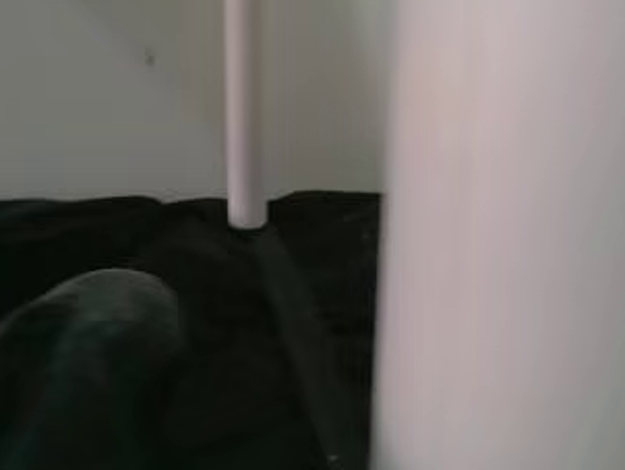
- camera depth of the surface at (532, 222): 59mm.
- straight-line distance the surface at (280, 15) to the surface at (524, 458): 553mm.
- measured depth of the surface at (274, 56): 595mm.
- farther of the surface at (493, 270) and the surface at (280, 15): The surface at (280, 15).
